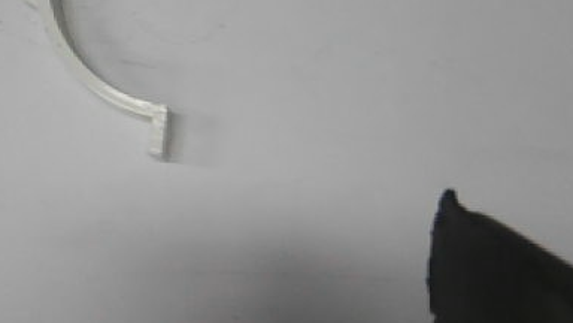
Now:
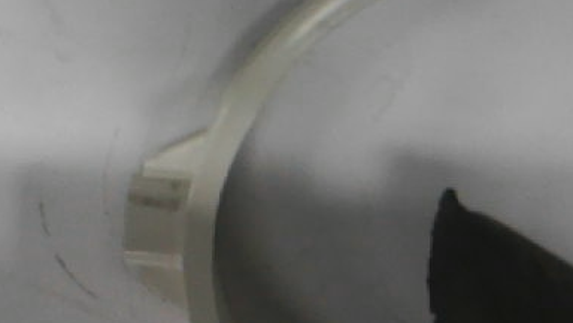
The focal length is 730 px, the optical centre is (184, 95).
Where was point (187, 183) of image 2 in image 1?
out of view
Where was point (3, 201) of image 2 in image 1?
out of view
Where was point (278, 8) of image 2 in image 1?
out of view
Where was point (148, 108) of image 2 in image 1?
out of view
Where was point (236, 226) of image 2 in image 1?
out of view
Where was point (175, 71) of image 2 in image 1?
out of view
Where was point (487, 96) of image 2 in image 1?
out of view
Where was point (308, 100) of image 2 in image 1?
out of view
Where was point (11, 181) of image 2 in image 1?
out of view
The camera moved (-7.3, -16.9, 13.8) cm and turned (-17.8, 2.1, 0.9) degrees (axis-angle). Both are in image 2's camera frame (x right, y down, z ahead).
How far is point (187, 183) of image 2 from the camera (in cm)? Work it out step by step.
Same point in image 1: out of view, so can't triangulate
Estimated depth ≈ 14.3 cm
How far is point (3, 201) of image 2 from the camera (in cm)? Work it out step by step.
Same point in image 1: out of view, so can't triangulate
Estimated depth ≈ 15.4 cm
